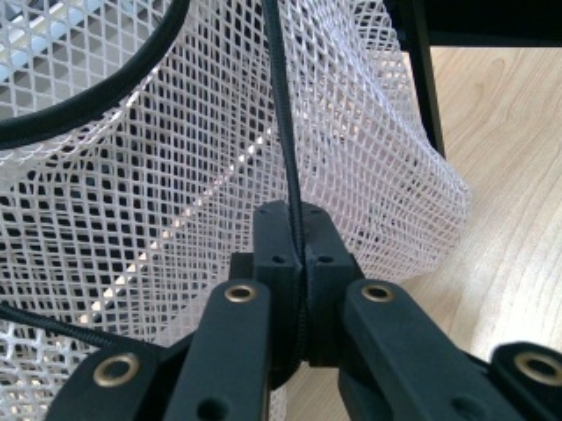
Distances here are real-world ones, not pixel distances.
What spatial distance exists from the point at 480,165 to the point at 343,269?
12.28 inches

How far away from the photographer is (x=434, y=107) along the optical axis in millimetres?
297

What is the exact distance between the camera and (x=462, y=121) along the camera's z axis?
15.14 inches

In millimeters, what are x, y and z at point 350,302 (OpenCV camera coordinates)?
(13, 18, 74)

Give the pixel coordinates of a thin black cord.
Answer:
[285, 132]

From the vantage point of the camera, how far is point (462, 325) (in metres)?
0.269

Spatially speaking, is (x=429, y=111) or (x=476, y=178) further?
(x=476, y=178)

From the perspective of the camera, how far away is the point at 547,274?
0.890 feet

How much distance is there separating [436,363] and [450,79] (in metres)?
0.435

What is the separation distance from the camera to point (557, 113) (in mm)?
350

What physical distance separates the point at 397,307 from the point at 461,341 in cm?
22.6

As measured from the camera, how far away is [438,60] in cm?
45.7

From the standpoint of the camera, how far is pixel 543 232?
290 mm

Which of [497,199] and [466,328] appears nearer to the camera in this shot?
[466,328]

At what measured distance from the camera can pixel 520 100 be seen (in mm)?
374

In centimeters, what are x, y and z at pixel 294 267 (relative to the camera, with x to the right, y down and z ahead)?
(0.3, 1.2, 8.3)

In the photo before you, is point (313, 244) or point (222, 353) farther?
point (313, 244)

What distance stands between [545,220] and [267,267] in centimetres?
29.0
